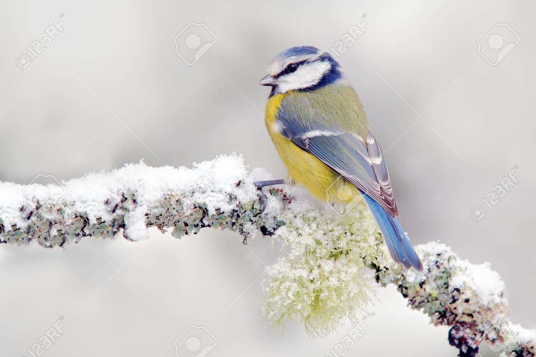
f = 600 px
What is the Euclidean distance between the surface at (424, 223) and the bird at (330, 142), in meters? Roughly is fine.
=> 0.09 m
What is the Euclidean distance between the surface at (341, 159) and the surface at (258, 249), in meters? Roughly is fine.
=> 0.08 m
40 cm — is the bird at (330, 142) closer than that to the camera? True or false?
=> true
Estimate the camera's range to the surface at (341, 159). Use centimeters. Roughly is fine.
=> 25 cm
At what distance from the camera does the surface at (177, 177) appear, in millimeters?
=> 211 mm
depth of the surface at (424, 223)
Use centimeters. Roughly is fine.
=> 32 cm
